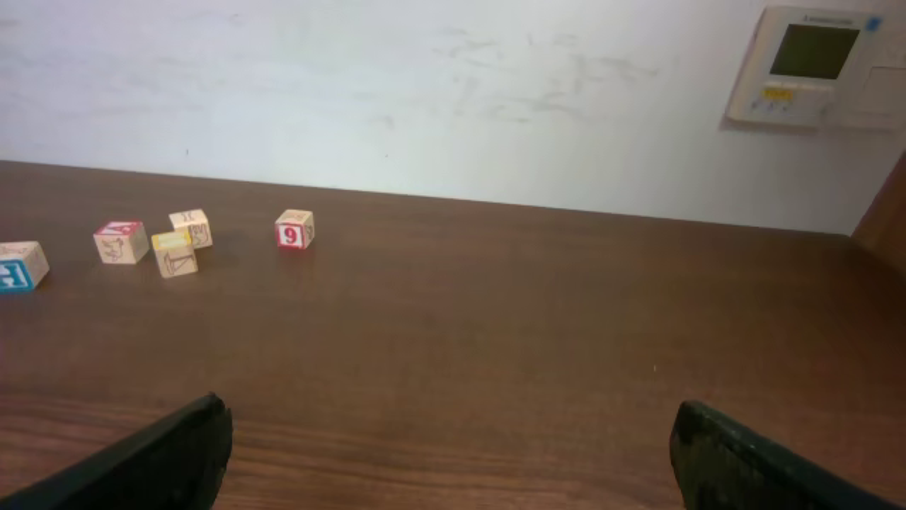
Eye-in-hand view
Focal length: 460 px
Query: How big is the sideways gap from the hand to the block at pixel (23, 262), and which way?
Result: left by 351 millimetres
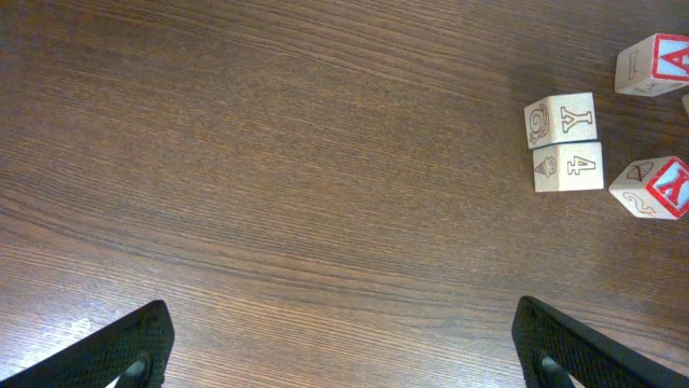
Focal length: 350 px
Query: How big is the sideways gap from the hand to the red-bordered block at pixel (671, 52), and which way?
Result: right by 211 millimetres
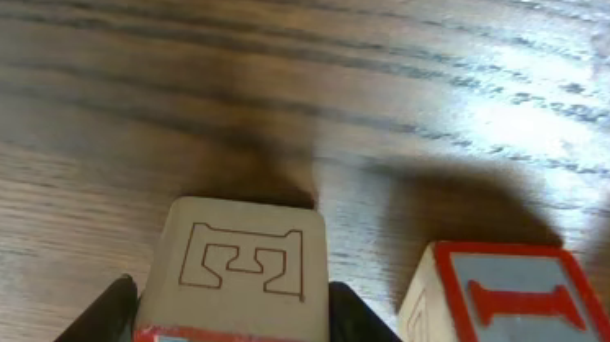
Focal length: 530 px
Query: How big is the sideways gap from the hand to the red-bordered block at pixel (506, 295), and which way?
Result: right by 52 millimetres
